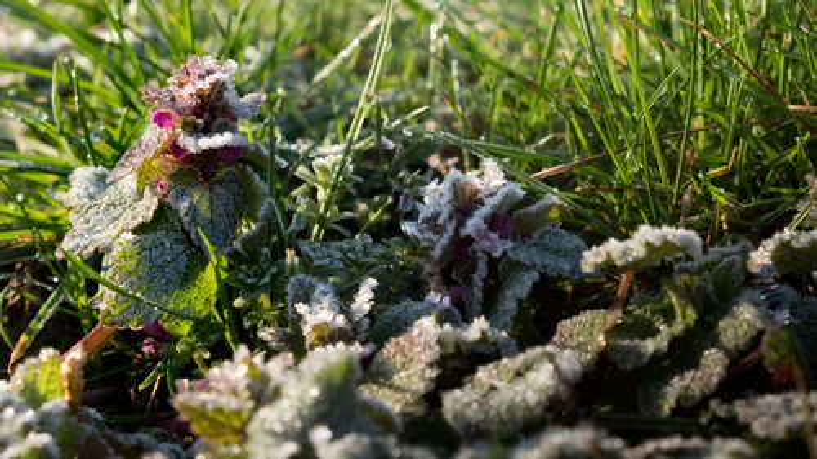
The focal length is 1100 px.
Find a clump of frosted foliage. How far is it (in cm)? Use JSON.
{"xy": [492, 240], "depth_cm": 23.6}
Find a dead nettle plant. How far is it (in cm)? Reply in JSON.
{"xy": [169, 209], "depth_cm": 25.4}
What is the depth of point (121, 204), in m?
0.255
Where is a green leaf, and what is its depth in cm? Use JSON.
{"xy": [147, 273], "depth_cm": 24.7}
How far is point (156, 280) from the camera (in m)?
0.246
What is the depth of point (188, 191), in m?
0.250
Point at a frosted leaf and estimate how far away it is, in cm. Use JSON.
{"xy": [512, 392], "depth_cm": 20.4}
